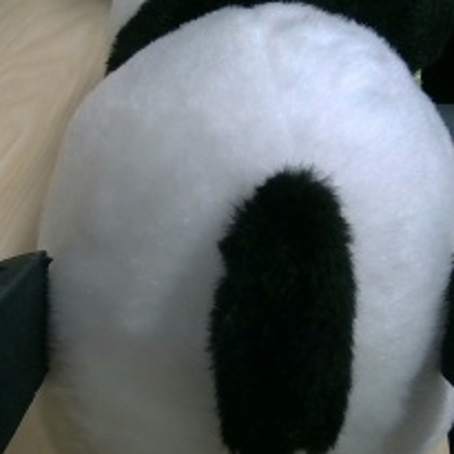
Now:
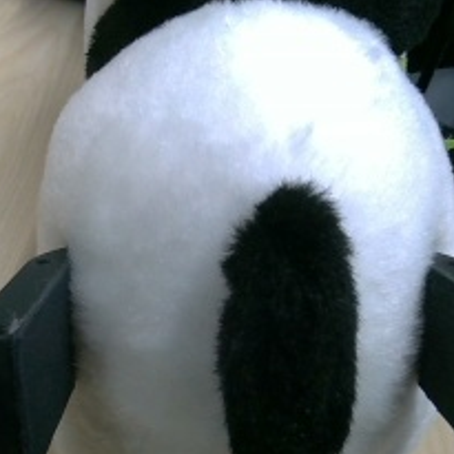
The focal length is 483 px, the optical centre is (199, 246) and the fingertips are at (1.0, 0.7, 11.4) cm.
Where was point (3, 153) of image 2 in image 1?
[33, 132]
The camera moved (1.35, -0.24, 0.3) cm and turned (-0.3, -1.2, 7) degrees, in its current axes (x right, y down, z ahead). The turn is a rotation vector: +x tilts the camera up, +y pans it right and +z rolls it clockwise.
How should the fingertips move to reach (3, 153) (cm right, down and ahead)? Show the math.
Match in image 1: (33, 132)
Lens distortion: small
Without the rotation = (33, 132) rotated by (0.3, 1.2, -7) degrees = (31, 151)
Shift in x = 31 − 3 = 28 px
Pixels from centre = 31 − 199 = -168 px
Depth = (focal length × move right − pixels from centre × move ahead) ÷ shift = (483 × 1.35 − (-168) × 0.3) ÷ 28 = (652.05 − (-50.4)) ÷ 28 = 702.45 ÷ 28 = 25.1 cm
Right of the camera = (x − centre x) × depth ÷ focal length = (3 − 199) × 25.1 ÷ 483 = -10.2 cm
Down from the camera = (y − centre y) × depth ÷ focal length = (153 − 246) × 25.1 ÷ 483 = -4.8 cm
From the fingertips = (right, down, depth) − fingertips = (-10.2, -4.8, 25.1) − (1.0, 0.7, 11.4) = (-11.2, -5.5, 13.7) cm
If I closed now, would that point be between the fingertips? no
